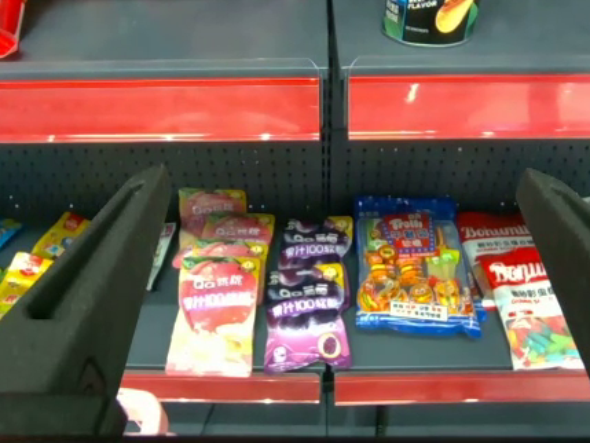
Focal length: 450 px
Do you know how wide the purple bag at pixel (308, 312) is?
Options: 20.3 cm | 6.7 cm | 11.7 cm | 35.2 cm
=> 11.7 cm
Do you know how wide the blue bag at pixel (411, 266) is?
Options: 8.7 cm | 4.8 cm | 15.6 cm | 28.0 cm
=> 15.6 cm
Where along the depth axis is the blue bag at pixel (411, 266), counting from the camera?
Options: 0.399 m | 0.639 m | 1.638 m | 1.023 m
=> 0.639 m
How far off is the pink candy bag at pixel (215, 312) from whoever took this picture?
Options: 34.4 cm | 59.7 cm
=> 59.7 cm
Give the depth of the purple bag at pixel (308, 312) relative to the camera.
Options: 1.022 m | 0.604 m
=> 0.604 m
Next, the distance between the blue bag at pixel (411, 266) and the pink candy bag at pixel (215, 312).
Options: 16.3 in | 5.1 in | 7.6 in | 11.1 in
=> 11.1 in
